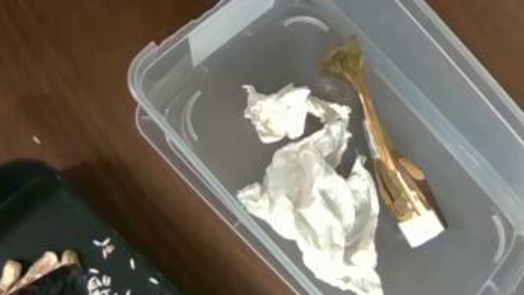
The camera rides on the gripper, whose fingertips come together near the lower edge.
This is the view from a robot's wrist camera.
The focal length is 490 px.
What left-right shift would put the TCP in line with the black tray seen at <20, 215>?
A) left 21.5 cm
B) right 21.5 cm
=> A
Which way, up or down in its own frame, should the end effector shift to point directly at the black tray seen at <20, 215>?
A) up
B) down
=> B
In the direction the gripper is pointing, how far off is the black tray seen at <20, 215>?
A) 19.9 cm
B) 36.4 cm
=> A
